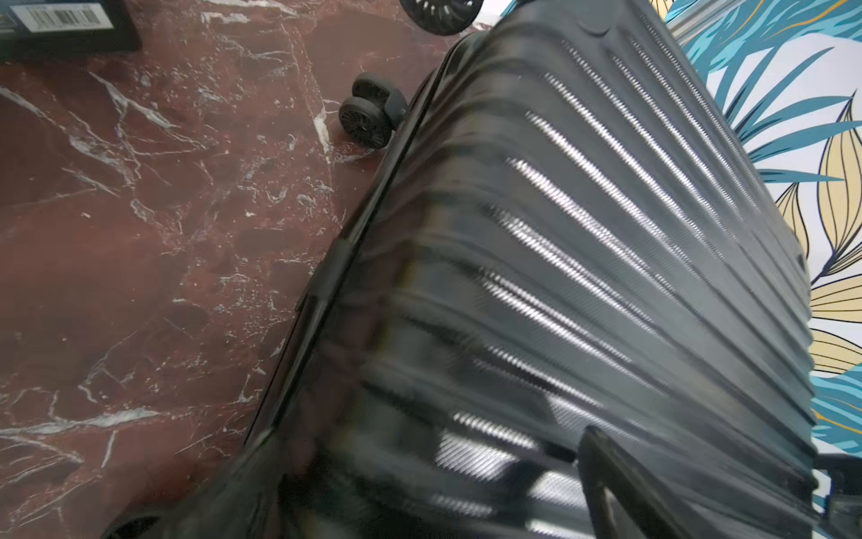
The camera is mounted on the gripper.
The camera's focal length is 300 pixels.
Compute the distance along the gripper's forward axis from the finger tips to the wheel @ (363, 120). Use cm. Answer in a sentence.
The wheel @ (363, 120) lies ahead of the gripper tips, along the gripper axis, by 24.8 cm.
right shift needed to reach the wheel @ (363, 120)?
No.
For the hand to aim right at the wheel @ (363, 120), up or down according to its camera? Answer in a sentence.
In image space, the end effector points at the wheel @ (363, 120) after moving up.
